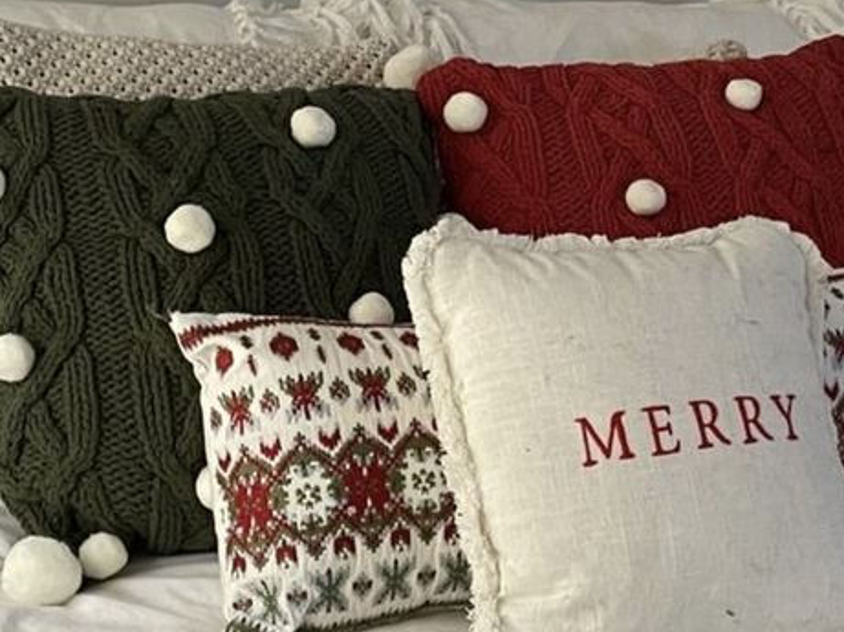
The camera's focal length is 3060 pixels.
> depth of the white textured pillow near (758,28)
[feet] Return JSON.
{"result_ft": 10.3}
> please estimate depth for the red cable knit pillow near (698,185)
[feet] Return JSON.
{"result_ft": 9.1}
